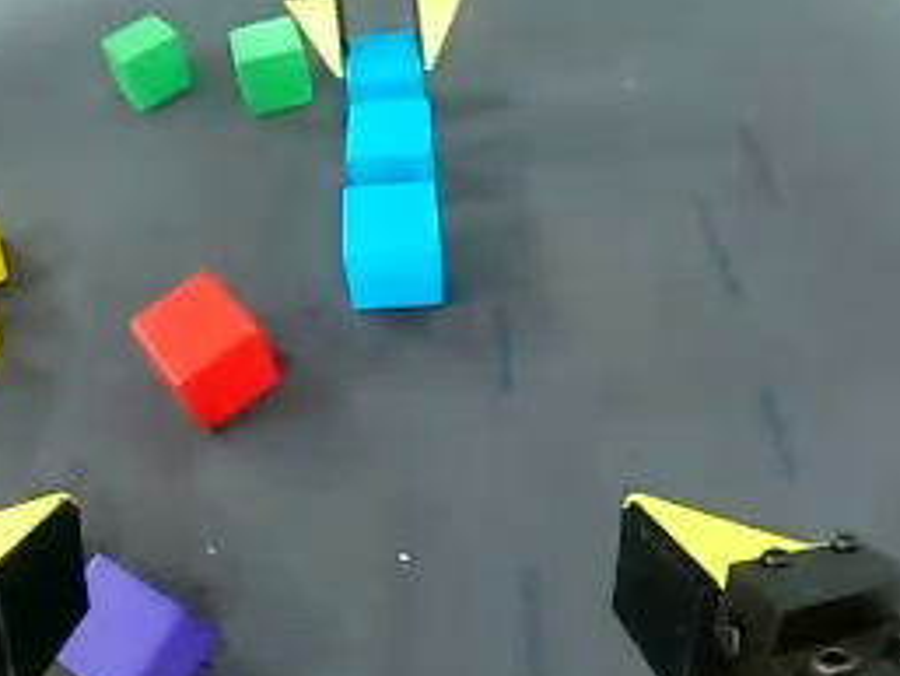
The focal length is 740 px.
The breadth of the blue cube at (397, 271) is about 29 mm.
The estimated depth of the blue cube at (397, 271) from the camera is 233 mm.
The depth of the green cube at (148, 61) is 323 mm.
